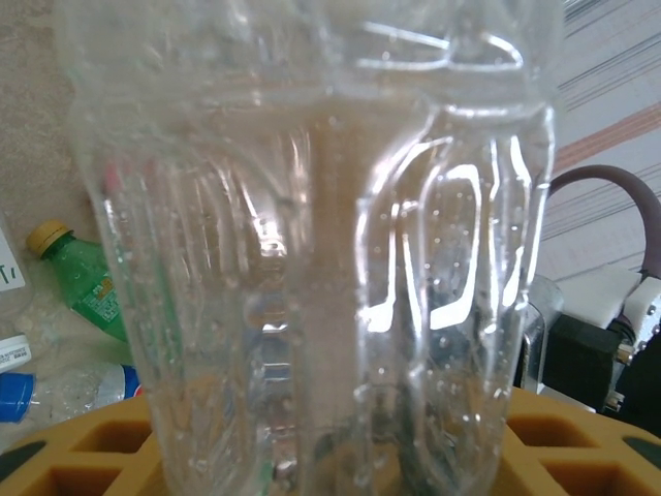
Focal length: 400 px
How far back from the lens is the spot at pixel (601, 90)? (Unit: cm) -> 67.3 cm
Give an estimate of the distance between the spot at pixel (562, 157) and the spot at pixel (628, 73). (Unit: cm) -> 15.9 cm
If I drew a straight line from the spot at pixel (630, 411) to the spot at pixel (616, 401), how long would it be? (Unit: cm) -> 0.6 cm
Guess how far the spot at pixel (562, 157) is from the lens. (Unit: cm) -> 70.0 cm
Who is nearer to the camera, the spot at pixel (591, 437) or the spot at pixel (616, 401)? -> the spot at pixel (591, 437)
